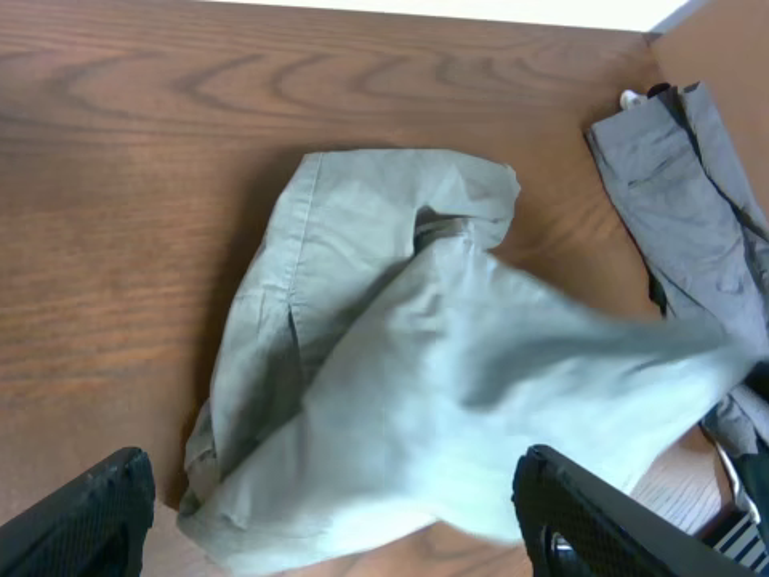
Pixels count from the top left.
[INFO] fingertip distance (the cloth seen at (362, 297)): 33.3 centimeters
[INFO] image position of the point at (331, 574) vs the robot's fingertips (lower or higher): lower
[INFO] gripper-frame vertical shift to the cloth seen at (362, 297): 12.2 centimeters down
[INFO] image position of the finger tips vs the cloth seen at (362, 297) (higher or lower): lower
